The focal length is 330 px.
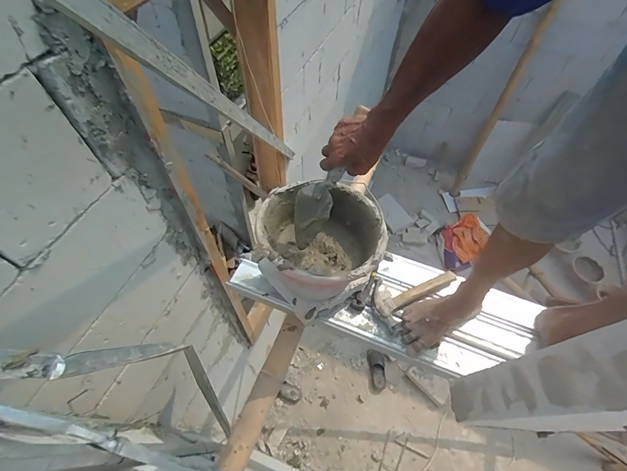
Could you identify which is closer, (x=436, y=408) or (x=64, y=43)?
(x=64, y=43)

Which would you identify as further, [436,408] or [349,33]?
[436,408]

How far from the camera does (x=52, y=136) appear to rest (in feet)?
1.428

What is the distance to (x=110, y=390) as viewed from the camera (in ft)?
2.515

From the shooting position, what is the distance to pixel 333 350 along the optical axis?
95.79 inches

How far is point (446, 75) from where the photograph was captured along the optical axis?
436 mm

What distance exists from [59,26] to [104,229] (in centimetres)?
31.0

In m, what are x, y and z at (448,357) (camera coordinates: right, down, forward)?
(0.311, 0.280, 0.760)

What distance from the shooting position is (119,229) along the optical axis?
0.611 meters

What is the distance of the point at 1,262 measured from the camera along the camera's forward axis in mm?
432

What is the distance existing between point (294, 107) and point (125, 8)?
2.704ft

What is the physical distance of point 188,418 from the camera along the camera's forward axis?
1403 millimetres

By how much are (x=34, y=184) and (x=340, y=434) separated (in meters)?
2.317

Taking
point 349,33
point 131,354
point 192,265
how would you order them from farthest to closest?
point 349,33, point 192,265, point 131,354

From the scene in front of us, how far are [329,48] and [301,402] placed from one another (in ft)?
6.983

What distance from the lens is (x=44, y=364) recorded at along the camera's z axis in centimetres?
42.5

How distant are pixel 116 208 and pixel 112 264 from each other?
4.54 inches

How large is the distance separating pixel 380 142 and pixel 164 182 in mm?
440

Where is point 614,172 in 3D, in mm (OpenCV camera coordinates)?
(365, -76, 399)

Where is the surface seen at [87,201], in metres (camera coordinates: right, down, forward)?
(-0.358, -0.054, 0.522)

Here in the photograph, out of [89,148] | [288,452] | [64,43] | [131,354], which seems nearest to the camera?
[64,43]

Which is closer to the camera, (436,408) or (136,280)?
(136,280)

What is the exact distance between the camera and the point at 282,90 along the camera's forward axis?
1.062 metres
